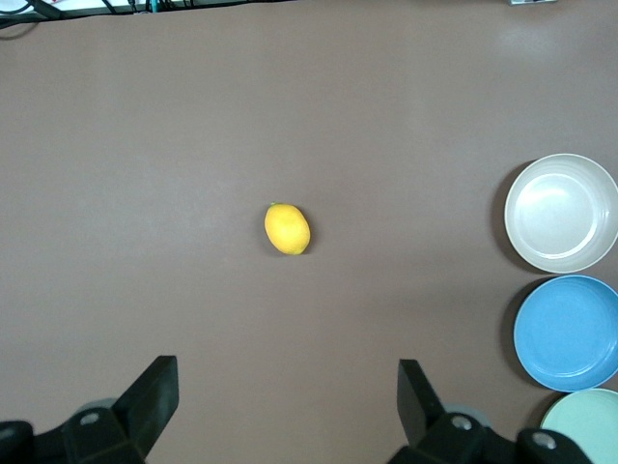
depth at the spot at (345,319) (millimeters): 628
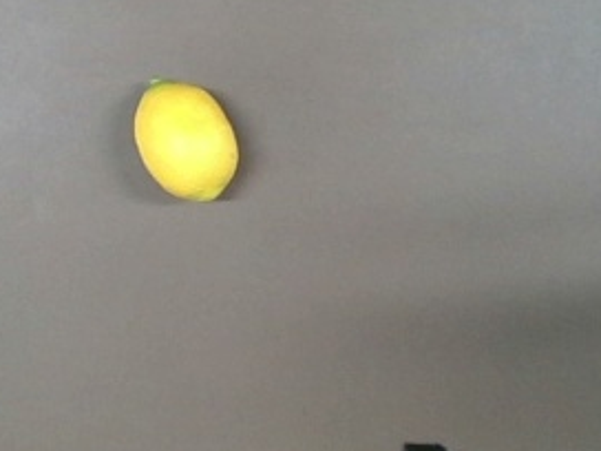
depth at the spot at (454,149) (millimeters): 637
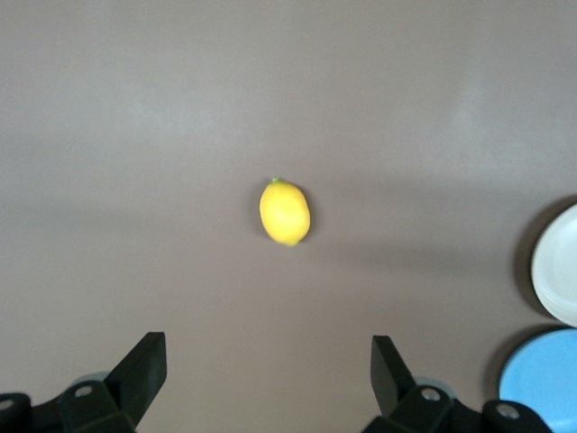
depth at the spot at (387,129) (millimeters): 470
